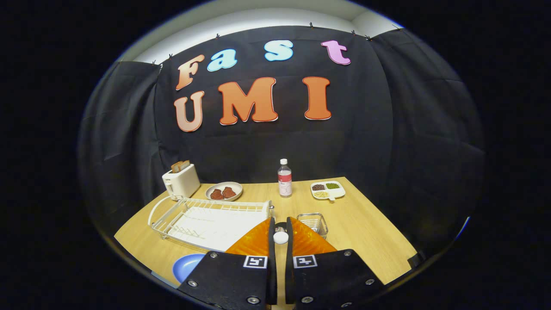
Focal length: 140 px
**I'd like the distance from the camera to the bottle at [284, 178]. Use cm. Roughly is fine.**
Roughly 57 cm

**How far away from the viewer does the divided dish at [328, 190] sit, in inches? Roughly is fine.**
Roughly 23 in

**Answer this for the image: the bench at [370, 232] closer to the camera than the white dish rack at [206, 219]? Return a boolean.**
True

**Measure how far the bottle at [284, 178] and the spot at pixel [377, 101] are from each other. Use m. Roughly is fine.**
Roughly 0.75 m

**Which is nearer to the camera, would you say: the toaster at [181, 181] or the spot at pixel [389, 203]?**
The toaster at [181, 181]

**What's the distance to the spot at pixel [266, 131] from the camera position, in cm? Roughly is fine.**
Roughly 76 cm

